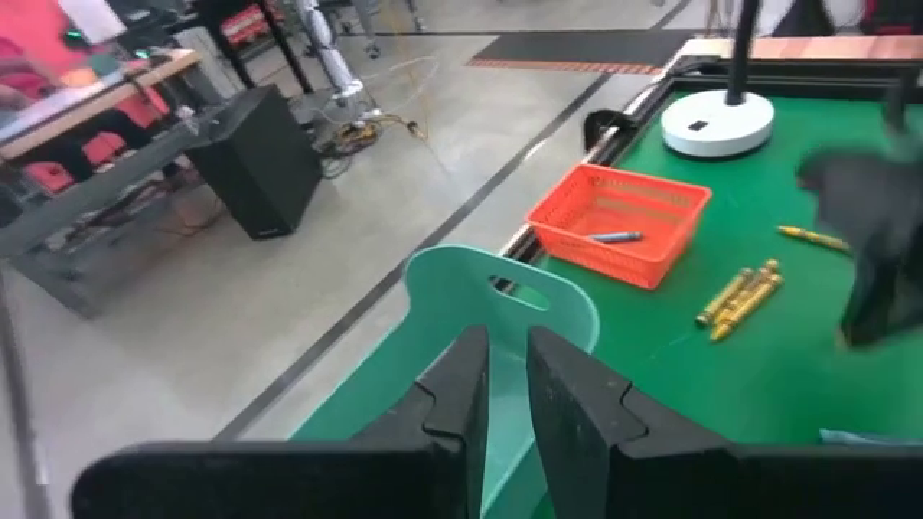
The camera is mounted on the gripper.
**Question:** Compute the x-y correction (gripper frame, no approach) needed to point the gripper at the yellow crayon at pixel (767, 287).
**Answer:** 25.9 cm to the right / 10.6 cm down

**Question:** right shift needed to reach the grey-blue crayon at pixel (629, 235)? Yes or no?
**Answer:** yes

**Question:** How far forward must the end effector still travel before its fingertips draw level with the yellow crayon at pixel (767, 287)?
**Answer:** about 28.6 cm

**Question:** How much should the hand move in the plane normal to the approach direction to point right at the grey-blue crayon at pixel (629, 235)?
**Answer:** 16.6 cm to the right / 8.8 cm down

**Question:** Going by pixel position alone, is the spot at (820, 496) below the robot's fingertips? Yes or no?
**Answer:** yes

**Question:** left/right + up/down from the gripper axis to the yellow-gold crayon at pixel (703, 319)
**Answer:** 19.8 cm to the right / 13.1 cm down

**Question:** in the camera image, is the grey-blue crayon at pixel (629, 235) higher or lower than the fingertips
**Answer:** higher

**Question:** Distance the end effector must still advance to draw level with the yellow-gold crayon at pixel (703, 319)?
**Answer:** about 27.3 cm

